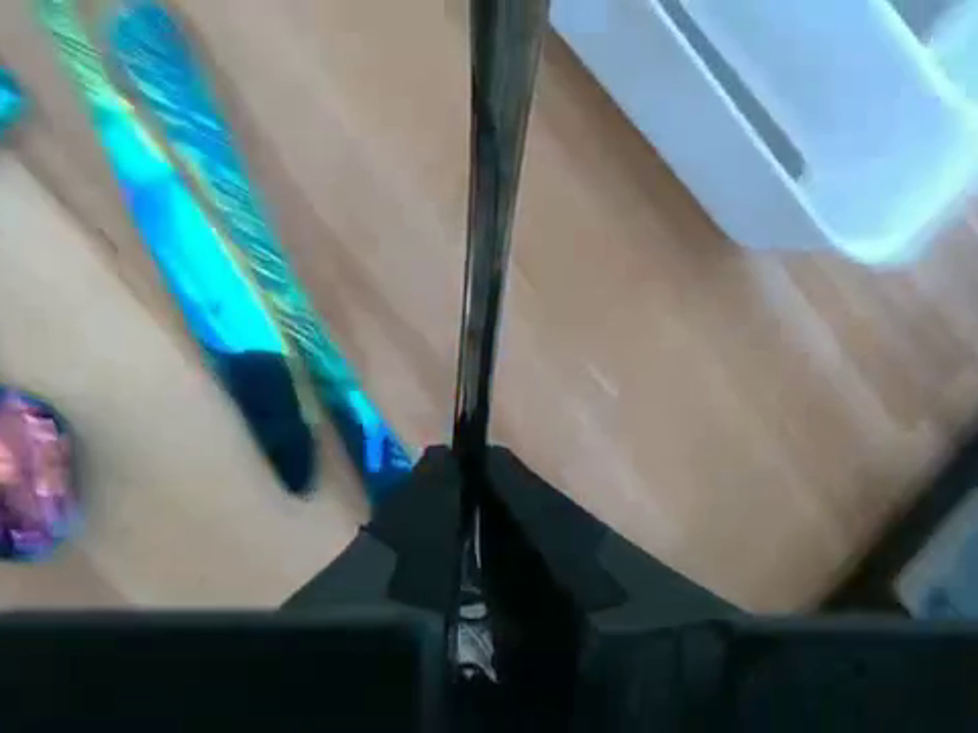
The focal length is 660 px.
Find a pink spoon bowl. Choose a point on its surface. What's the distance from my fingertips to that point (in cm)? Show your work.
Where the fingertips would meet: at (473, 475), depth ≈ 10.9 cm
Pink spoon bowl: at (11, 473), depth ≈ 15.6 cm
Ahead = object depth - fingertip depth = 15.6 - 10.9 = 4.7 cm
Right of the fingertips ≈ -10.5 cm
Down from the fingertips ≈ 0.8 cm
Distance = sqrt(ahead^2 + right^2 + down^2) = sqrt(4.7^2 + (-10.5)^2 + 0.8^2) = 11.5 cm
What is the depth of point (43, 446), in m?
0.159
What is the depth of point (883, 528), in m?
0.222
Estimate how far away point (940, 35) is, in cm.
23.7
